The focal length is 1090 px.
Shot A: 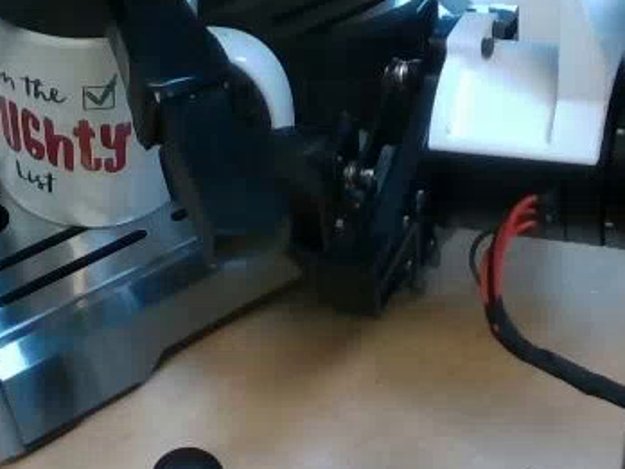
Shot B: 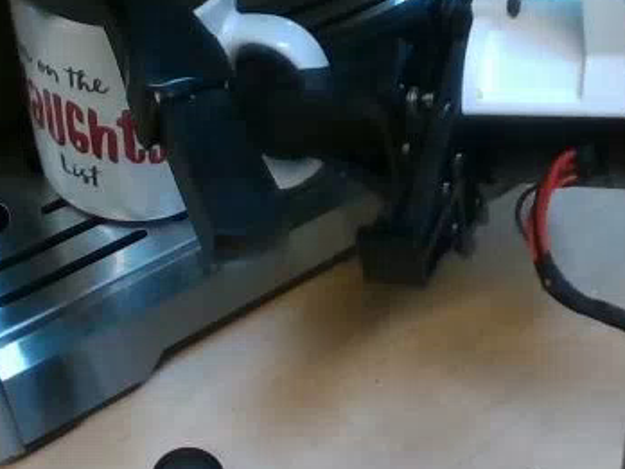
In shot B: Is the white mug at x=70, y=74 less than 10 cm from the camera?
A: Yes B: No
B
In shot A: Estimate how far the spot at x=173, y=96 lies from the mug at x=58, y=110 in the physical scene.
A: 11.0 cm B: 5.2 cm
A
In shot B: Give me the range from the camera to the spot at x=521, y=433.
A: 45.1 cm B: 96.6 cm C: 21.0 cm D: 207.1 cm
A
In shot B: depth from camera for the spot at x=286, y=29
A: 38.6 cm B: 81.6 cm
A
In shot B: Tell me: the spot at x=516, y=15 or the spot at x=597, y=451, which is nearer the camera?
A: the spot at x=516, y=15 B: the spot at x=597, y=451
A
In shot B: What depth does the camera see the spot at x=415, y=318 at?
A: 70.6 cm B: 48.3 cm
B
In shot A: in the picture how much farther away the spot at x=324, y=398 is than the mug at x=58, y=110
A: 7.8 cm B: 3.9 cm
A
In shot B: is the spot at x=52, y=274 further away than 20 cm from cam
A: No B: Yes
B
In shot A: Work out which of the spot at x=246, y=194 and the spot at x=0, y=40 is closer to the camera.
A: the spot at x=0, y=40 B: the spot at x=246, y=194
B
